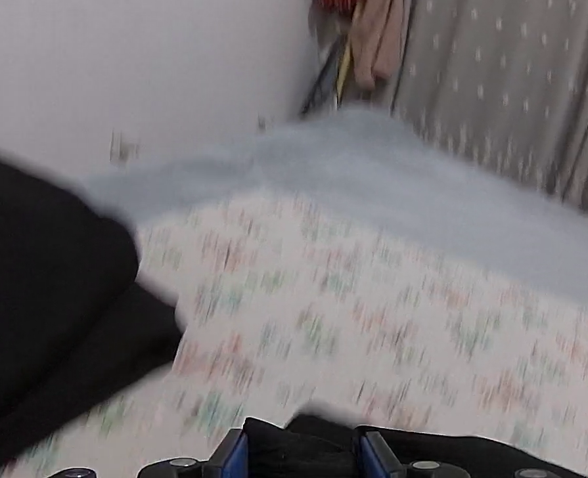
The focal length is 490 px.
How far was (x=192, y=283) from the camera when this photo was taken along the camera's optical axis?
384 millimetres

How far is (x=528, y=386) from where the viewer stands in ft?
1.101

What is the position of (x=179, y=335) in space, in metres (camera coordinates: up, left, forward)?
(-0.060, 0.074, 0.306)

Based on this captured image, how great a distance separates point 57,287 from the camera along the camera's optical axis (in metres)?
0.260

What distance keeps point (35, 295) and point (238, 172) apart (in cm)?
43.0

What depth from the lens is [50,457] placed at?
0.209 meters

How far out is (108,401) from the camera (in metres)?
0.254

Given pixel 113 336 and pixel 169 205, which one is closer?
pixel 113 336

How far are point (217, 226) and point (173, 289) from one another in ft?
0.377

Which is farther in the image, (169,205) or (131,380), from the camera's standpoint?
(169,205)

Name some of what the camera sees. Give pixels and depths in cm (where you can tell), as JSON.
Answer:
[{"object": "floral sheet", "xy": [385, 314], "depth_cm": 39.0}, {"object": "white wall", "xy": [57, 12]}, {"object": "black pants", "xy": [300, 472]}, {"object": "bed", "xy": [418, 190]}]

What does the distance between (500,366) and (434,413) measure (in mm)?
85

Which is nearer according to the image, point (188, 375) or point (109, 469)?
point (109, 469)

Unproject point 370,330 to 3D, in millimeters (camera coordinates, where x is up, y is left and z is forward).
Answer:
(-70, -59, 373)

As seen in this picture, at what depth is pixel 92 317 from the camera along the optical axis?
10.66 inches

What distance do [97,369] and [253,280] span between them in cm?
17.3

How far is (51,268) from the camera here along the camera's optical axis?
263 mm

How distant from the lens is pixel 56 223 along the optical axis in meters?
0.286
